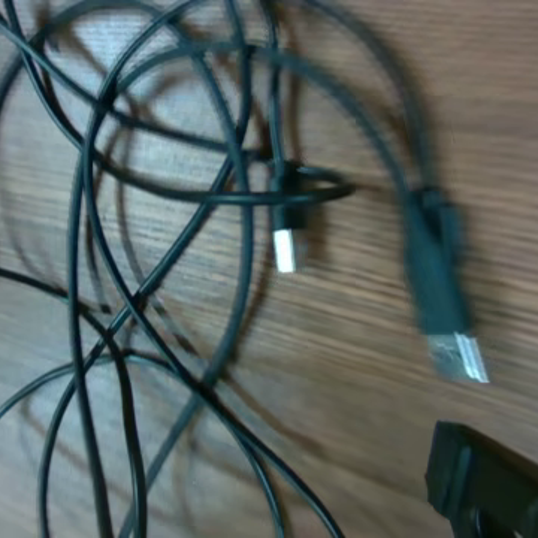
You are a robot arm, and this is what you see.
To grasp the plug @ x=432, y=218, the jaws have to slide right.
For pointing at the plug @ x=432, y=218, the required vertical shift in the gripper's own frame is up.
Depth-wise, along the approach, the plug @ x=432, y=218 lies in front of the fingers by 6 centimeters.
